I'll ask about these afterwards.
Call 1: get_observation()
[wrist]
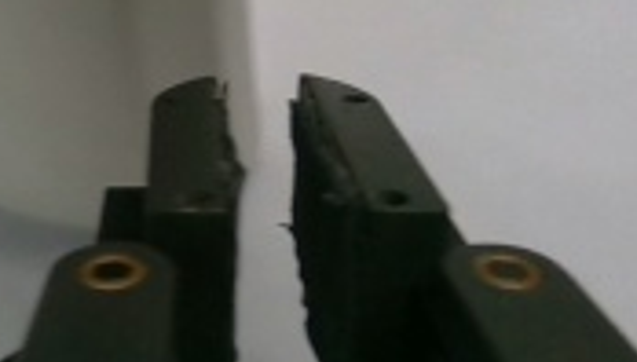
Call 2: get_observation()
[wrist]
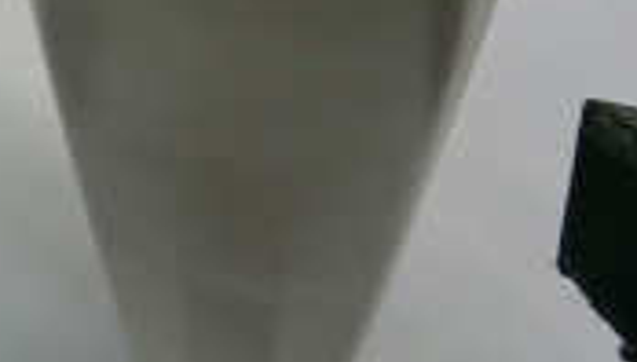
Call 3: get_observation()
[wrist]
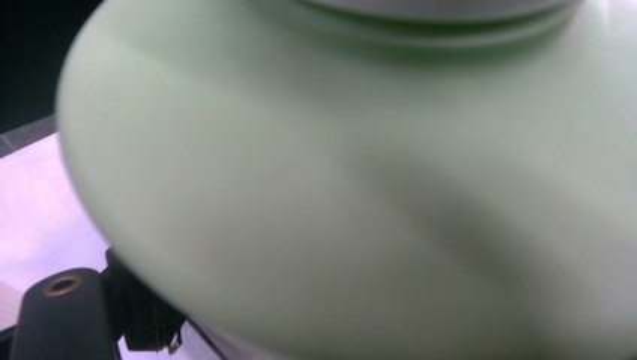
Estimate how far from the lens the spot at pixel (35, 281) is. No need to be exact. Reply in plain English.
It's 28 centimetres away.
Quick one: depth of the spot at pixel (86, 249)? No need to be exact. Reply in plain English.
The camera is 30 centimetres from the spot at pixel (86, 249).
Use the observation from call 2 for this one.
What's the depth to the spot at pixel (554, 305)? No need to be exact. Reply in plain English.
It's about 21 centimetres away.
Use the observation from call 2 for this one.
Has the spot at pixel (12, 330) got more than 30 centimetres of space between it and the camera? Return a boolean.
false
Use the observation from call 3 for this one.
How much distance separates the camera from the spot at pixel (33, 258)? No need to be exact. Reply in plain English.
Around 29 centimetres.
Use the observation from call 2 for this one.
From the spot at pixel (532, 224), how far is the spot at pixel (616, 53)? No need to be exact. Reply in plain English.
approx 7 centimetres
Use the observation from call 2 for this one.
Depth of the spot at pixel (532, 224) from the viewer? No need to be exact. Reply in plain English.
I'd estimate 22 centimetres.
